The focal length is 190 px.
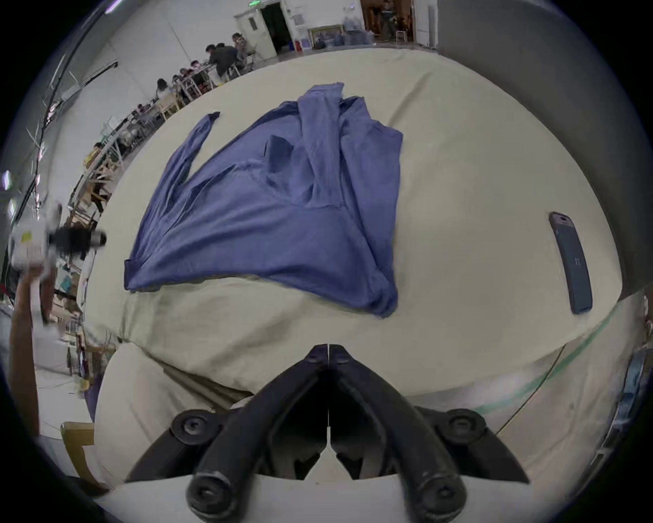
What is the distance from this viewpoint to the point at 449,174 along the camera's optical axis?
0.21 meters

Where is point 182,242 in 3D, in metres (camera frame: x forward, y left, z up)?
(0.234, 0.213, 0.028)

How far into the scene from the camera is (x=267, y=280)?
19.3cm

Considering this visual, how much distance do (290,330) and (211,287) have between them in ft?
0.37

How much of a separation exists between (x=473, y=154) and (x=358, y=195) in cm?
21.3

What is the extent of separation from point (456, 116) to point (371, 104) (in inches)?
6.91

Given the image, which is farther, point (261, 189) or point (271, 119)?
point (271, 119)

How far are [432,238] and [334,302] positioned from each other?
120 mm

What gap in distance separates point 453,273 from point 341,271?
113 millimetres

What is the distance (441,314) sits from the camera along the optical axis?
0.513 ft

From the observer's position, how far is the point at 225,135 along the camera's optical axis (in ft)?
1.18

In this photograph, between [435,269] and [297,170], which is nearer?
[435,269]

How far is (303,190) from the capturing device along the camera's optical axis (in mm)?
226

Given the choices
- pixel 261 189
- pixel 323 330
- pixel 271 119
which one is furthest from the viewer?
pixel 271 119

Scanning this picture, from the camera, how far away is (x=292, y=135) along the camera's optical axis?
28.9 centimetres

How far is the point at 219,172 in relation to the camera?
0.919ft

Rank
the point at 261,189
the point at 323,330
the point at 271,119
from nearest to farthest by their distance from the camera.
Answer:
the point at 323,330
the point at 261,189
the point at 271,119

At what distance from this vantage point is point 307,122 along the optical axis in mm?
291

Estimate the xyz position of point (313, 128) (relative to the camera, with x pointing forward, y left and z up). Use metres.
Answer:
(0.278, 0.023, 0.226)

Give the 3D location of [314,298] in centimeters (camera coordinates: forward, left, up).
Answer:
(17.8, 1.1, -3.4)

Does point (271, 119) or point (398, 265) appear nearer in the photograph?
point (398, 265)

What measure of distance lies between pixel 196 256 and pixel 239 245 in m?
0.07

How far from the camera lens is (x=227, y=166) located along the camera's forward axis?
29.3 cm
